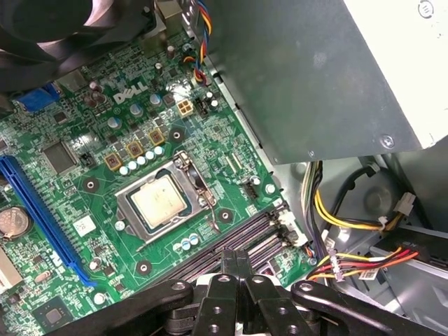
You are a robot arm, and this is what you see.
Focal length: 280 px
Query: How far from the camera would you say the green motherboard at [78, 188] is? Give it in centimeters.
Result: Roughly 20.7 centimeters.
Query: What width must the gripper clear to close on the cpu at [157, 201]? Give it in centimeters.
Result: Roughly 3.3 centimeters.
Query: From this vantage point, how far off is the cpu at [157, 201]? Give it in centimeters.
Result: Roughly 21.0 centimeters.
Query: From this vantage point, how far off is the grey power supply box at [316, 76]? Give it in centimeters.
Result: Roughly 12.4 centimeters.
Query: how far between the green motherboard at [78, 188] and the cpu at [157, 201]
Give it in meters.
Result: Roughly 0.060 meters.
